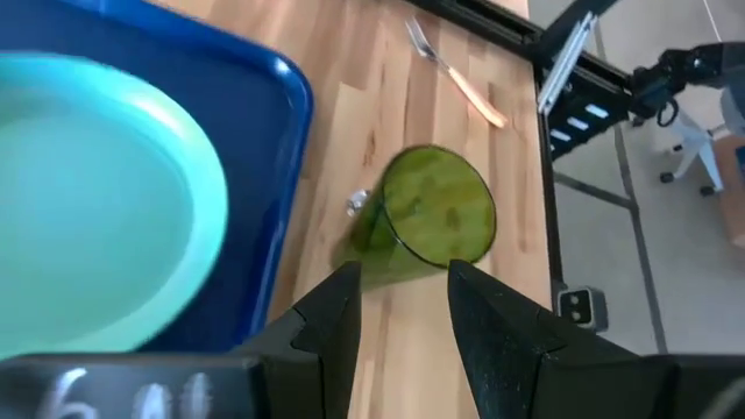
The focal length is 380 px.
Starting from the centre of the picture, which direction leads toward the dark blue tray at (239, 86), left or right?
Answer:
left
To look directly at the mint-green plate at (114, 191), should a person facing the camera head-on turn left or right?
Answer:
right
